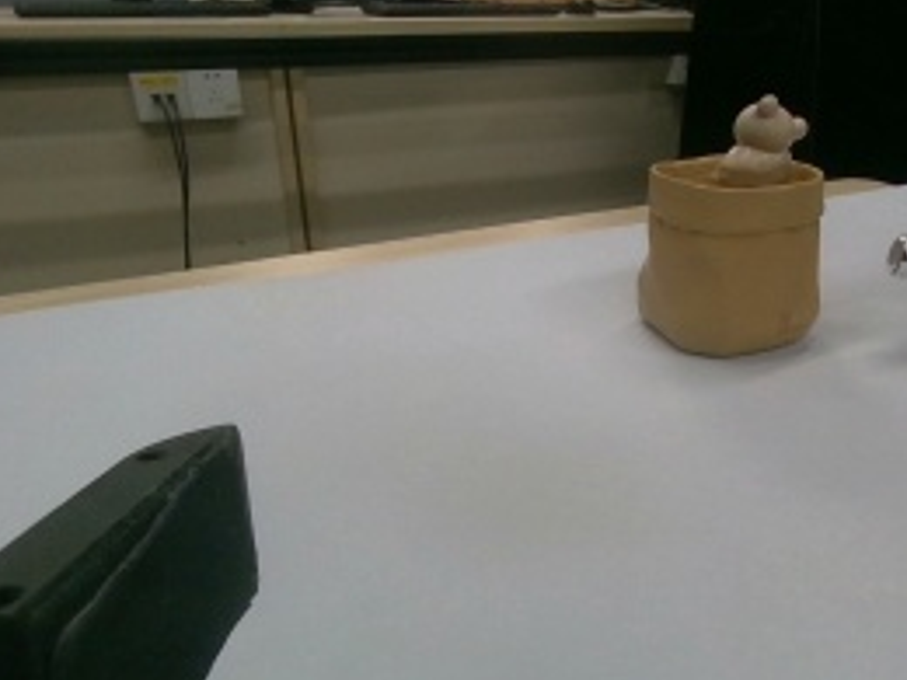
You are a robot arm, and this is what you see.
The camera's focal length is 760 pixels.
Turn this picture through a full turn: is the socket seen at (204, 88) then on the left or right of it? left
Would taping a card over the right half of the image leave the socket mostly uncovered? yes
